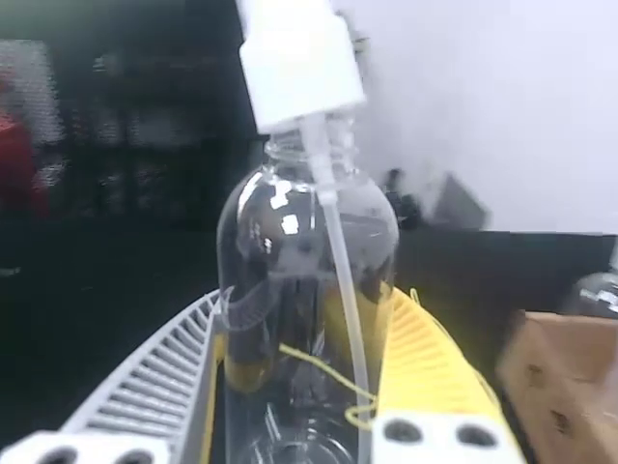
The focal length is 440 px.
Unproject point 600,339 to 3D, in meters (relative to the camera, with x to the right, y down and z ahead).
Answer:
(0.178, 0.067, 0.260)

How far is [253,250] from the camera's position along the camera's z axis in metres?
0.094

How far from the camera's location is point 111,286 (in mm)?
371

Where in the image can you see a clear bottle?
[290, 242]

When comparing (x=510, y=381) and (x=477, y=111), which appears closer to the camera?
(x=510, y=381)

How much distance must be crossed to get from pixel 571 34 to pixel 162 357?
87.8 centimetres

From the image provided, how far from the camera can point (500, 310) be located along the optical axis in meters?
0.371

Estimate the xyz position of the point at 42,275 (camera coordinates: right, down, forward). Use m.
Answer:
(-0.219, 0.042, 0.378)

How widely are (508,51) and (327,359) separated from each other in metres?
0.945

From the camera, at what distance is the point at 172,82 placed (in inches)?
43.10

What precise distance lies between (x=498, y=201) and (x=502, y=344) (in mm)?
694

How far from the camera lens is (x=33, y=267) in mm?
385

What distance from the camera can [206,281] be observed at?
38.7 centimetres

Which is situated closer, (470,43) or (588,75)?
(588,75)

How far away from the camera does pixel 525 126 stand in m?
0.862

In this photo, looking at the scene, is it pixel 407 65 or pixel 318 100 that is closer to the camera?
pixel 318 100

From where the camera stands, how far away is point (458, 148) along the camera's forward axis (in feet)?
3.418
